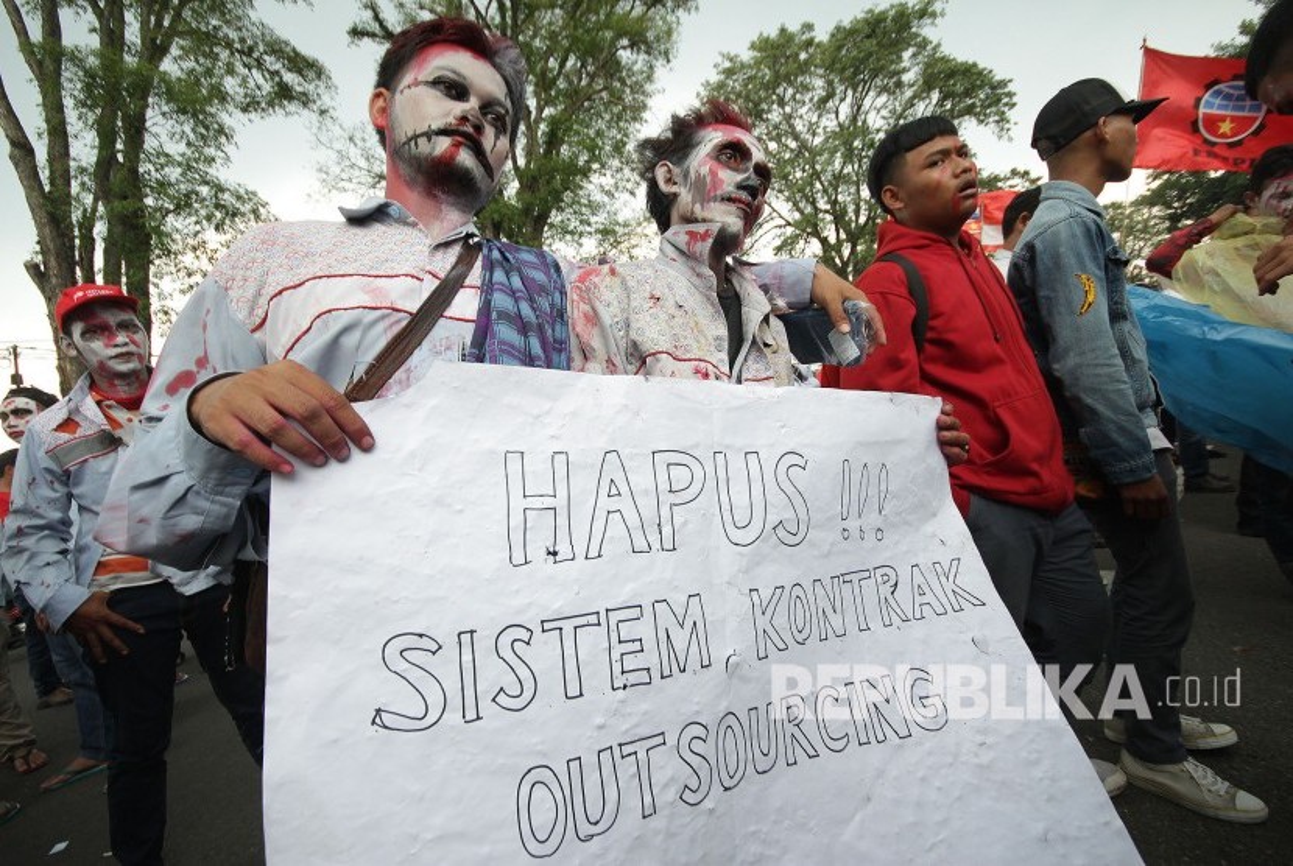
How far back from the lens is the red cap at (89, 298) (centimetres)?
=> roughly 176.1 centimetres
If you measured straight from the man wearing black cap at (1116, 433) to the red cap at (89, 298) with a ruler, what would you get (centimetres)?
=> roughly 225.3 centimetres
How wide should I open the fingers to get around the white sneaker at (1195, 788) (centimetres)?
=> roughly 8.9 centimetres
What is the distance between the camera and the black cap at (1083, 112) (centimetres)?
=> roughly 156.2 centimetres
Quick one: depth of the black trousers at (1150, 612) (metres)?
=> roughly 1.503 metres
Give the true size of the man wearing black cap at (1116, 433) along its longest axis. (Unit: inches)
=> roughly 57.6 inches
